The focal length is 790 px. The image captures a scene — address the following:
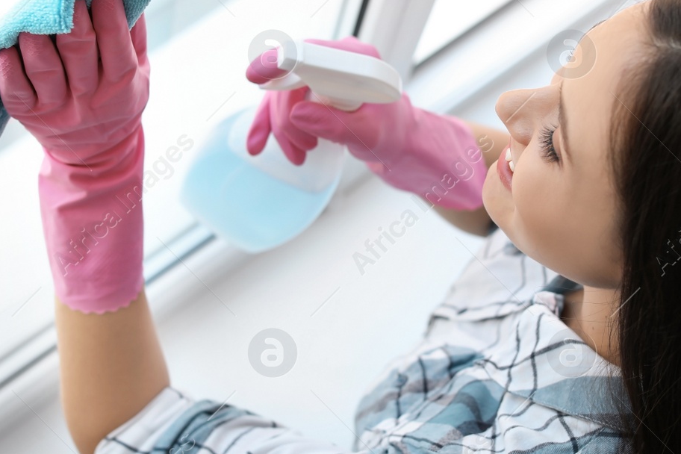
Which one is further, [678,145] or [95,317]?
[95,317]

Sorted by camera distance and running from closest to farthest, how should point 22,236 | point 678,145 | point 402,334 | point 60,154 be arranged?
point 678,145 < point 60,154 < point 22,236 < point 402,334

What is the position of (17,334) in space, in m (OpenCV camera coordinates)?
(-0.31, 0.10, 0.81)

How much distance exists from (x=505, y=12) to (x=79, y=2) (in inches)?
28.6

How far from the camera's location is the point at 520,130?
56cm

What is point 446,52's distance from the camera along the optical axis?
3.43 ft

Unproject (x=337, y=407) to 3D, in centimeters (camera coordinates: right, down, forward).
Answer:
(0, 21, 92)

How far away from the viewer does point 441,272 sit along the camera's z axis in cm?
101

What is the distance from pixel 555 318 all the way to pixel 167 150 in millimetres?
403

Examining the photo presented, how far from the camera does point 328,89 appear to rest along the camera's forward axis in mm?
641

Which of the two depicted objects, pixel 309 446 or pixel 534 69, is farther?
pixel 534 69

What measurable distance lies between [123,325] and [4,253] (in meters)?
0.14

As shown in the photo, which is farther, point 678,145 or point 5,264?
point 5,264

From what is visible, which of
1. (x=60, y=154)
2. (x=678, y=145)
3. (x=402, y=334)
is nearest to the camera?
(x=678, y=145)

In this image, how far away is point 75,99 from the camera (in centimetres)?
51

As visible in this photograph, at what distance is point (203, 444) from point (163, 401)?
58 mm

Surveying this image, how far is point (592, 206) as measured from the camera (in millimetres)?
516

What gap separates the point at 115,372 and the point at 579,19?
743 millimetres

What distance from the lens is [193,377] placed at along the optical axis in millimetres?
913

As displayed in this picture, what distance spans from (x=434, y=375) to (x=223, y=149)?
28cm

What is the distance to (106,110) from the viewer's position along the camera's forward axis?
1.76 ft

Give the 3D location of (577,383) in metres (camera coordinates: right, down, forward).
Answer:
(0.18, 0.12, 0.59)

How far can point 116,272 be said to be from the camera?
0.64 metres
